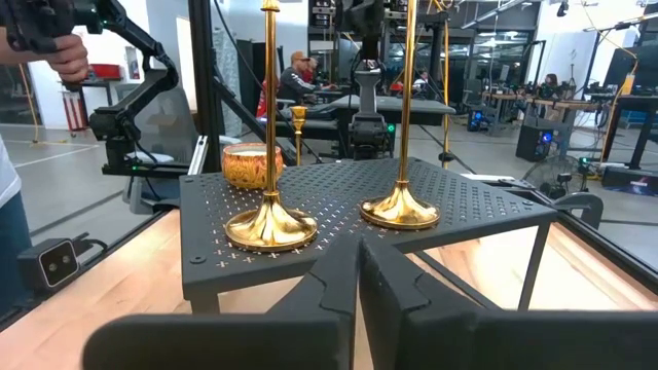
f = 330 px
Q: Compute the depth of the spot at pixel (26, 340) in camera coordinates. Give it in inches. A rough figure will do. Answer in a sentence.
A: In camera coordinates, the spot at pixel (26, 340) has a depth of 13 inches.
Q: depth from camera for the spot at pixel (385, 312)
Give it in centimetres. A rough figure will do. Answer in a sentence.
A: The camera is separated from the spot at pixel (385, 312) by 8 centimetres.
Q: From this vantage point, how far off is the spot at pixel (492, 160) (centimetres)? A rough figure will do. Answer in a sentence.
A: The range from the camera to the spot at pixel (492, 160) is 444 centimetres.
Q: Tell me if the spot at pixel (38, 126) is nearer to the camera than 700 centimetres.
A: Yep
